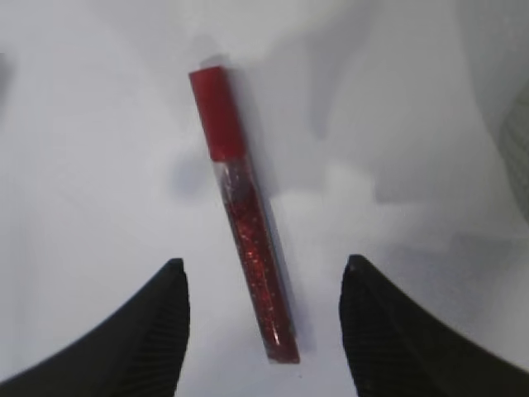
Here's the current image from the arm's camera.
(1) How should I move — left/right, up/down — so the gripper aims at the red pen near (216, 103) (centimeters)? No need to be exact.
Solution: Left 2 cm, up 4 cm
(2) Can you tell how far the red pen is from the camera (centimeters)? No need to be exact.
Solution: 14 cm
